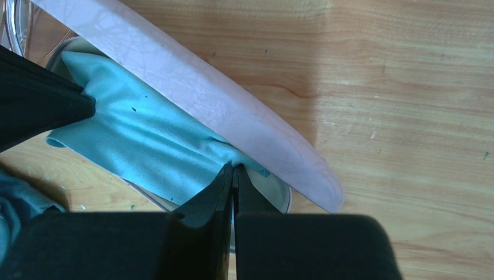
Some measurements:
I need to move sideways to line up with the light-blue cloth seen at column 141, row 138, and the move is 2.2 in to the left.
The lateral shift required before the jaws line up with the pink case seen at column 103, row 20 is 1.9 in to the left.
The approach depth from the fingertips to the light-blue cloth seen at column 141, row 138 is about 0.6 in.
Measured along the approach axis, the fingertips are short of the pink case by 0.6 in.
